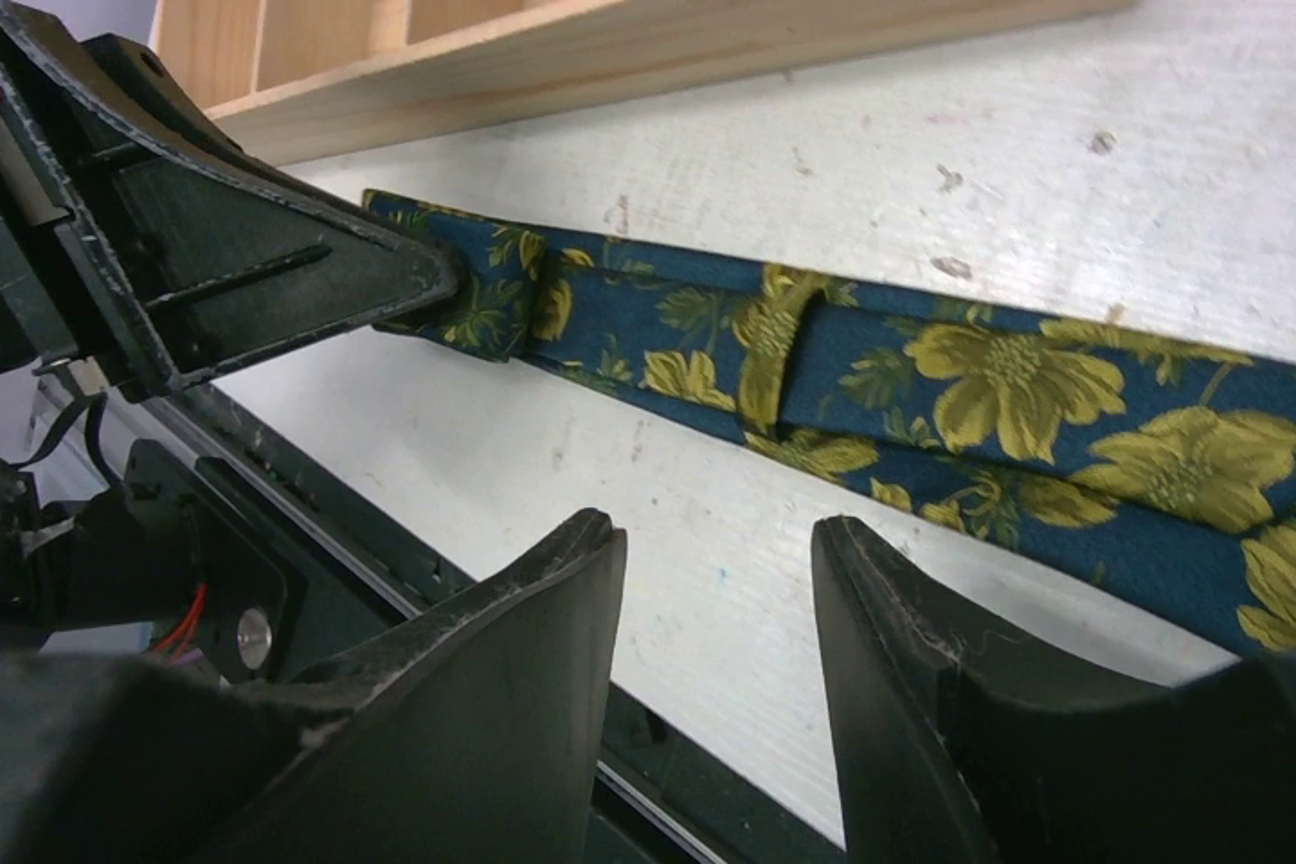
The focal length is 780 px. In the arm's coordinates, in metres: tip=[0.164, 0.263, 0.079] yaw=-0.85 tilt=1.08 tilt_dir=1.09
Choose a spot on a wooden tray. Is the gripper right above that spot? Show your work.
Wooden tray: at (324, 76)
Going straight down, the gripper lands at: (876, 519)
Gap right in the picture ≈ -0.198 m
Gap up in the picture ≈ 0.165 m
Picture right, in the arm's axes = (cos(yaw), sin(yaw)) = (cos(-0.85), sin(-0.85)) = (0.660, -0.751)
Picture up, in the arm's axes = (-sin(yaw), cos(yaw)) = (0.751, 0.660)
Move = gap right * picture right + gap up * picture up = -0.198 * (0.660, -0.751) + 0.165 * (0.751, 0.660) = (-0.007, 0.258) m
Goal = tip + move = (0.164, 0.263) + (-0.007, 0.258) = (0.157, 0.521) m
Length of the move = sqrt((-0.007)^2 + 0.258^2) = 0.258 m
Lined up (within 0.02 m)? 0.258 >= 0.02, so no
